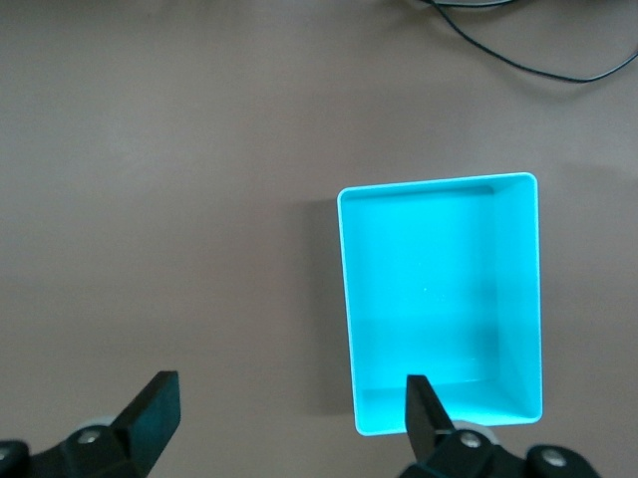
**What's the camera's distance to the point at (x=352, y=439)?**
24.0 inches.

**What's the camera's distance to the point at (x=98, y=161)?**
22.4 inches.

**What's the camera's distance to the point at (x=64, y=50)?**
21.8 inches.

